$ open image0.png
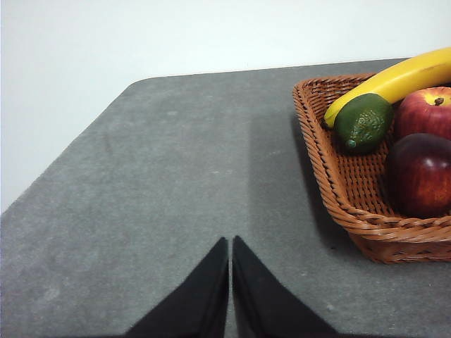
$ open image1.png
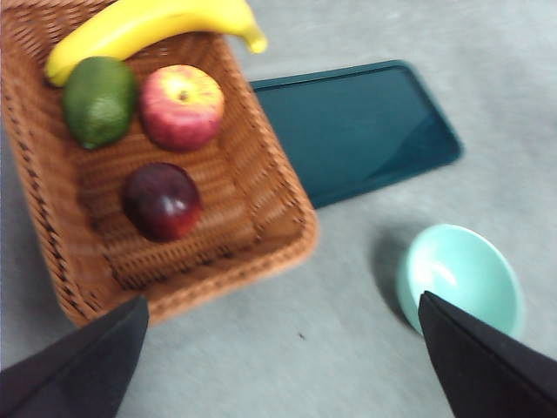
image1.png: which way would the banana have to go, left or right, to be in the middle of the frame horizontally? Right.
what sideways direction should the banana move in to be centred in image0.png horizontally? Left.
